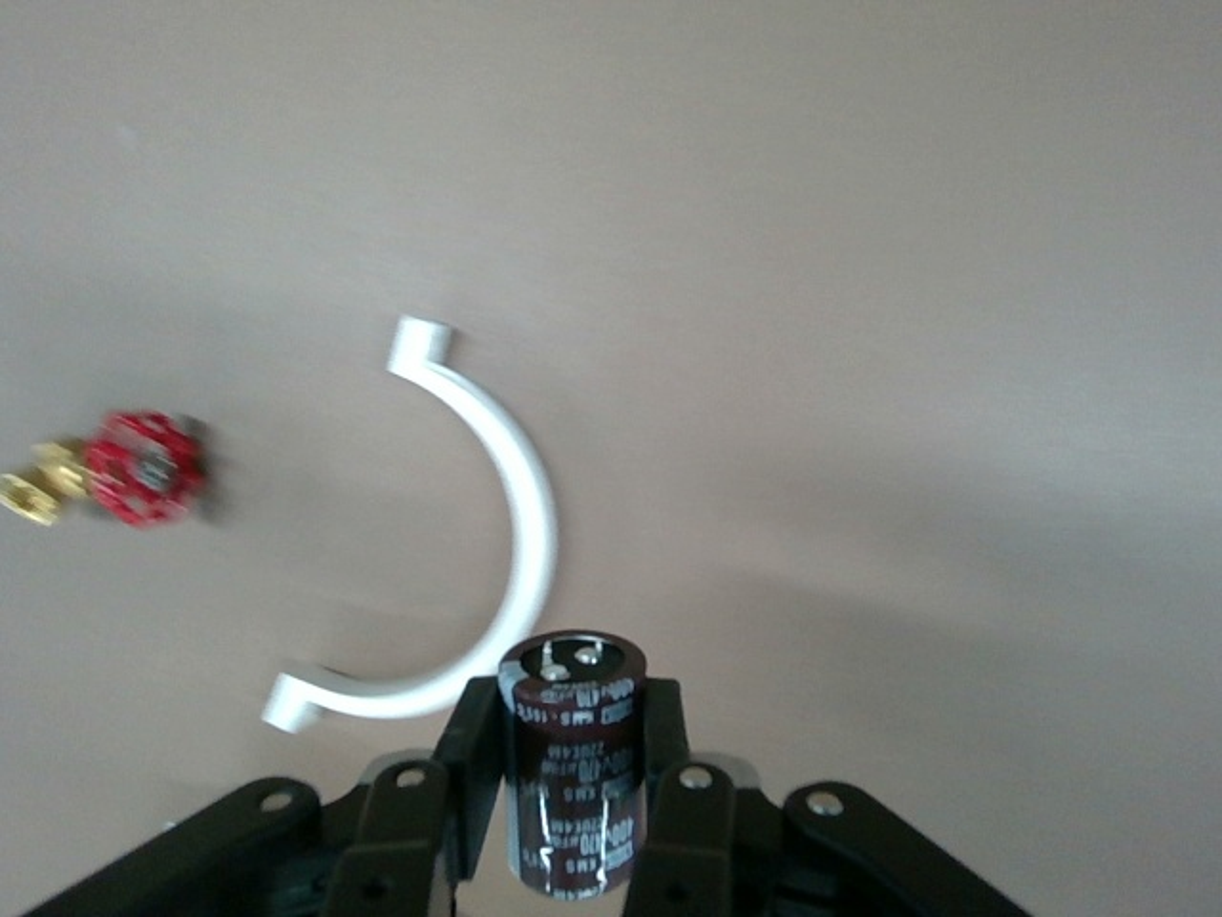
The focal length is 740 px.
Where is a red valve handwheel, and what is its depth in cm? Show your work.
Location: (142, 457)
Endpoints: (111, 512), (175, 424)
Span in the image = sqrt((175 - 111)^2 + (512 - 424)^2) = 109 px
Physical span ≈ 4.5 cm
Distance from the camera = focal length * physical span / span in the image = 740 * 4.5 / 109 = 30.6 cm
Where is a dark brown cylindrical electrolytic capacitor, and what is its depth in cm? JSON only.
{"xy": [569, 682], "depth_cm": 14.7}
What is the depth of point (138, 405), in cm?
34.4
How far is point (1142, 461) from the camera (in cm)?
30.9
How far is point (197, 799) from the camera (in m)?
0.36
